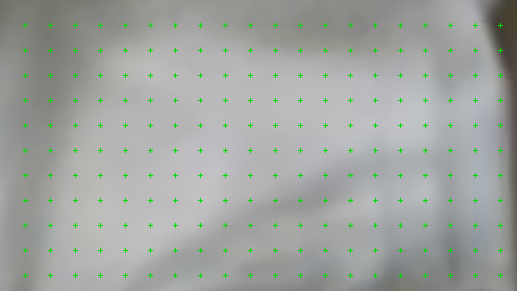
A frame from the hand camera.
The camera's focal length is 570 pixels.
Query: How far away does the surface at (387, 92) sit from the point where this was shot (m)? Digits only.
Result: 0.232
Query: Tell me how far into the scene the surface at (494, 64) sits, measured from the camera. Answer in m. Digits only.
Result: 0.226
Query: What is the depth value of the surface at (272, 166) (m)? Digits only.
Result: 0.244
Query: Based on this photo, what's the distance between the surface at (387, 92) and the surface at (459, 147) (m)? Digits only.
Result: 0.036
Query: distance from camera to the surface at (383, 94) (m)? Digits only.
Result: 0.232
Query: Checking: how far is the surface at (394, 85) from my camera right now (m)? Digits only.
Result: 0.230
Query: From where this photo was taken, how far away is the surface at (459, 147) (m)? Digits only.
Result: 0.238
